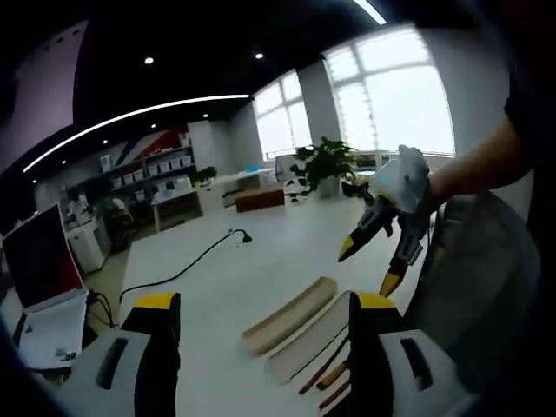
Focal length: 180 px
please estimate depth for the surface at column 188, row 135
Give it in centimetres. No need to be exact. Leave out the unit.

531

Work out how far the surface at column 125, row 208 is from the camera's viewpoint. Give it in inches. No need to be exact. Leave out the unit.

135

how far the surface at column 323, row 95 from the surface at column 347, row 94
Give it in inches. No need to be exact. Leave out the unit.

21

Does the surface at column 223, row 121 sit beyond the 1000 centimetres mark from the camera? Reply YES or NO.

NO

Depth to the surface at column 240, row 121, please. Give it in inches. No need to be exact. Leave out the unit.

219

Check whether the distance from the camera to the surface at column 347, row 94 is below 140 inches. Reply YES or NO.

YES

